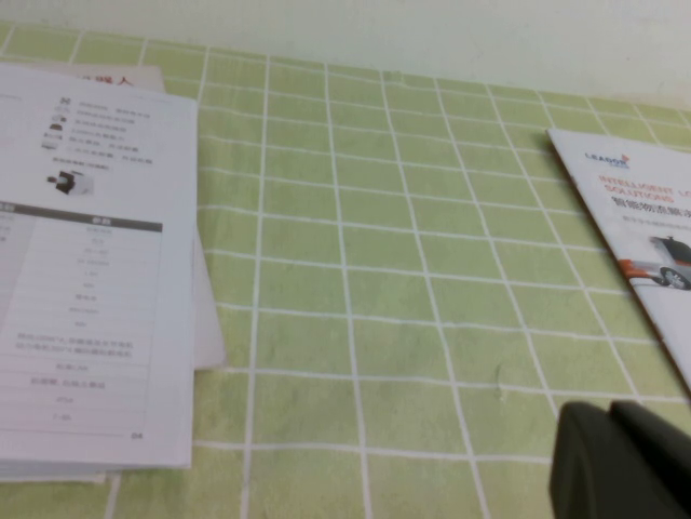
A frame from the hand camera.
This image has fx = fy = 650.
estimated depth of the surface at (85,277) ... 0.311 m
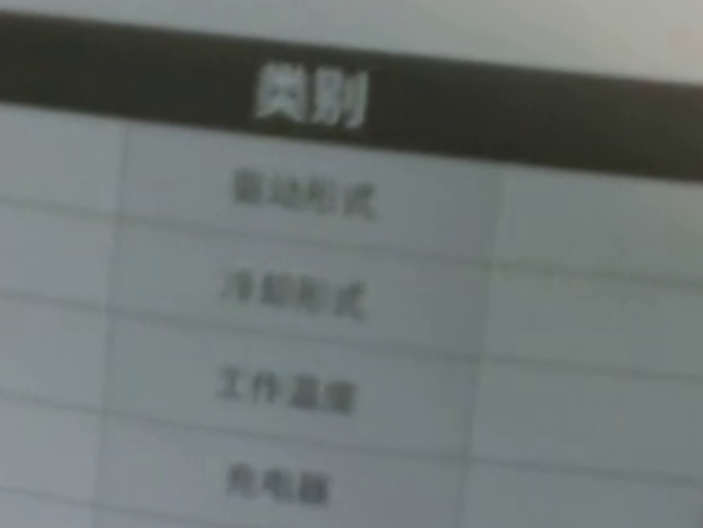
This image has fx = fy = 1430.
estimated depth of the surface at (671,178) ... 0.123 m
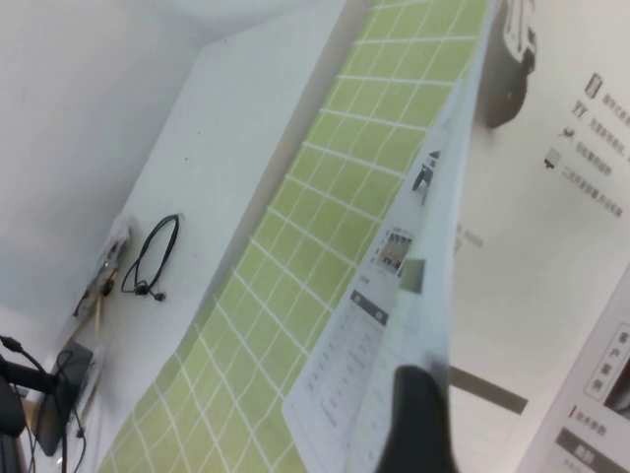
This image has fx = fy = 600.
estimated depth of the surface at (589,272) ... 0.269 m
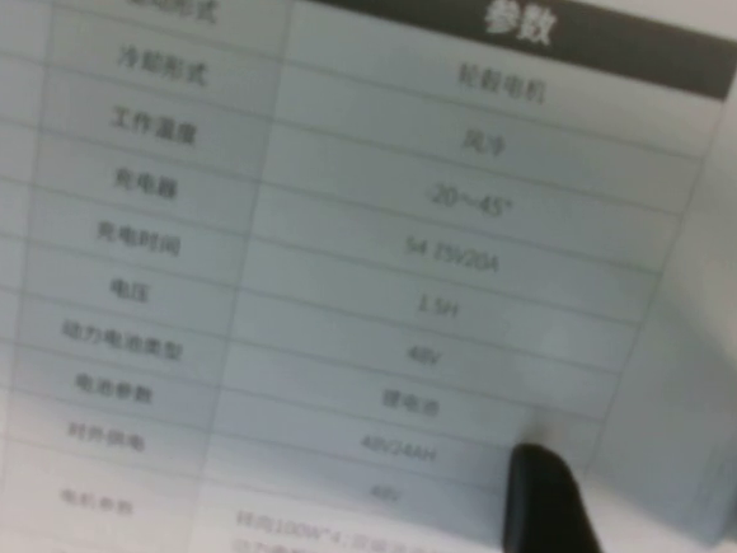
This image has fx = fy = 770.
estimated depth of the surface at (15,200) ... 0.115 m
